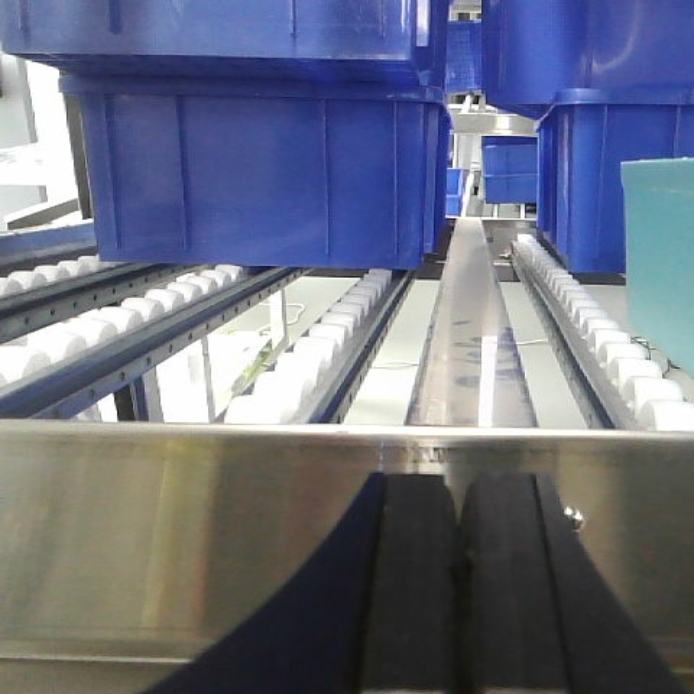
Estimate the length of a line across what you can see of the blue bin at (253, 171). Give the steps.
Actual span ~ 16.8 cm
Opposite edges: (251, 263), (256, 81)
Span in the image = sqrt((256 - 251)**2 + (263 - 81)**2) = 182 px
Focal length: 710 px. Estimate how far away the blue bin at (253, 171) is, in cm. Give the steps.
Depth = focal length * actual span / span in the image = 710 * 16.8 / 182 = 65.5 cm
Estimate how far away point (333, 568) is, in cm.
8.4
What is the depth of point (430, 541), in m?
0.090
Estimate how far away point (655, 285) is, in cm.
41.8
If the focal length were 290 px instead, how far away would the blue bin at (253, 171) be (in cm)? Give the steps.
Depth = focal length * actual span / span in the image = 290 * 16.8 / 182 = 26.8 cm
